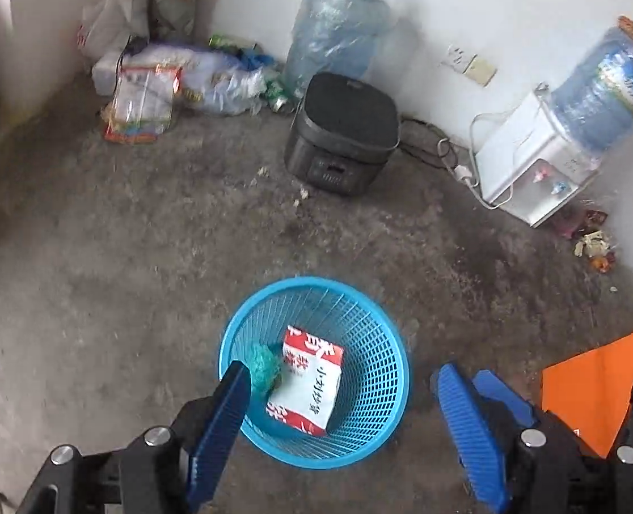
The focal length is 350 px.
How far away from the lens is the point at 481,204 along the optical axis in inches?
41.86

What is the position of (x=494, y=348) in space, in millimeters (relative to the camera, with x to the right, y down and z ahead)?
(457, 231, 800)

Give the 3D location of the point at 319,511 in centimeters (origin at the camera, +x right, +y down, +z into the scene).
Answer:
(-0.3, 45.7, 51.4)

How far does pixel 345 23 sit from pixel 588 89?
690 mm

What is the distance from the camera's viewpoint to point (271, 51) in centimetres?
110.6

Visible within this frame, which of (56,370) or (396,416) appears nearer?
(396,416)

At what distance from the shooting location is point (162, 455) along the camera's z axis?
6.6 cm

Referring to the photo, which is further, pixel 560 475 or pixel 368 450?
pixel 368 450

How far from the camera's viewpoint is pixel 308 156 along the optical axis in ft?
2.531

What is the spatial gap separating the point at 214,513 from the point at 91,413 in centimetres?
27.8

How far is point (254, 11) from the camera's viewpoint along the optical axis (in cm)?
97.9

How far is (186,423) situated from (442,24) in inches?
46.24

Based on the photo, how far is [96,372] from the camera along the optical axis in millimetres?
523

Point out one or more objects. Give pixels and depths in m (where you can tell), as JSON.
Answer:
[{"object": "black cooker", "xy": [344, 135], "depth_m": 0.709}, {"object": "water jug", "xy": [334, 27]}, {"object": "red-and-white packet", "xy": [306, 384], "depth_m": 0.512}, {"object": "blue basket", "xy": [380, 356], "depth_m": 0.512}, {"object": "concrete floor", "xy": [84, 271], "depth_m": 0.604}, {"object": "green wad", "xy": [263, 364], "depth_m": 0.496}]

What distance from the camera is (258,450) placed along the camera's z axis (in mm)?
546

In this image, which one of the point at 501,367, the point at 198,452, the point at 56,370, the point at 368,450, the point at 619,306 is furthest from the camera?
the point at 619,306

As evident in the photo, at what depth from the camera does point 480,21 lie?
810 millimetres

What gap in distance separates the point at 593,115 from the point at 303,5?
86.3cm
